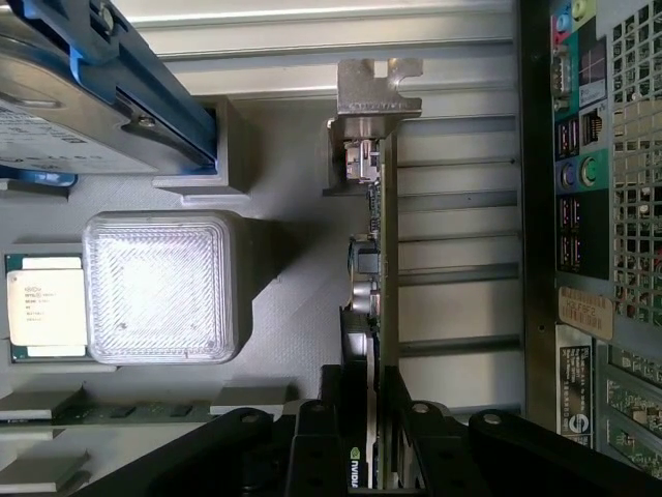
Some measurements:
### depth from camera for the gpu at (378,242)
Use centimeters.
15.6 cm

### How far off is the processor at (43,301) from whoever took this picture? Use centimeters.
19.5 cm

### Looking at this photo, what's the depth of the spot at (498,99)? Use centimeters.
21.2 cm

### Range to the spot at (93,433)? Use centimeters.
21.4 cm

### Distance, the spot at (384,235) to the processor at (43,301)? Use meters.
0.166 m

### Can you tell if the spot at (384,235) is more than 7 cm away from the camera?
Yes

